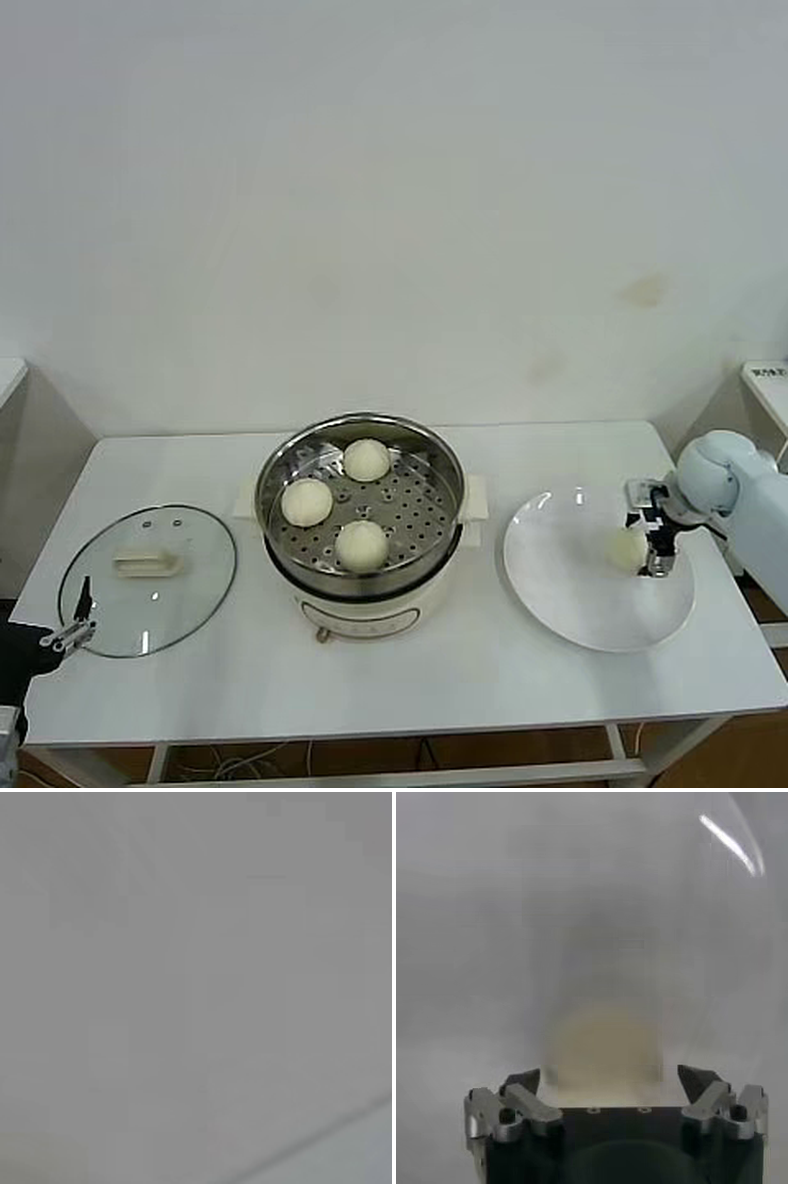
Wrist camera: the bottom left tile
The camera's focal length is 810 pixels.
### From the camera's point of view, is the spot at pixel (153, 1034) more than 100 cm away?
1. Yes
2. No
2

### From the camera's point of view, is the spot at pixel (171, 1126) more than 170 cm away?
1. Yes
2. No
2

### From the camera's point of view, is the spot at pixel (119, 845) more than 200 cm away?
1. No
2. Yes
1

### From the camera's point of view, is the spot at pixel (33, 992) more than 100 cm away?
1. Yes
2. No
2

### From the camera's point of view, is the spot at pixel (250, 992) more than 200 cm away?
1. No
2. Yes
1

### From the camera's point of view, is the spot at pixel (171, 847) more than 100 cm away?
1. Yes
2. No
2

